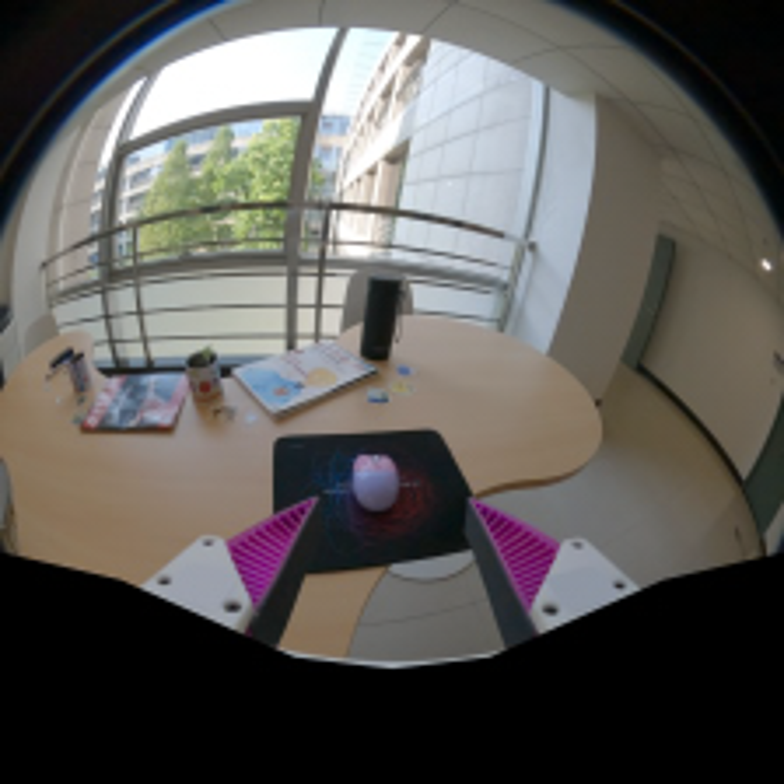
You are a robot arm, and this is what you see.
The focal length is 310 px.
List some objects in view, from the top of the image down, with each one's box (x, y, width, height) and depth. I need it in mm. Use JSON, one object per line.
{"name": "grey chair", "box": [340, 266, 73, 66], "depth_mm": 1398}
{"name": "black cylindrical speaker", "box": [360, 273, 42, 87], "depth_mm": 704}
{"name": "black mouse pad", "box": [273, 430, 199, 144], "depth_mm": 406}
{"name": "pink computer mouse", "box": [354, 455, 45, 56], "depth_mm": 394}

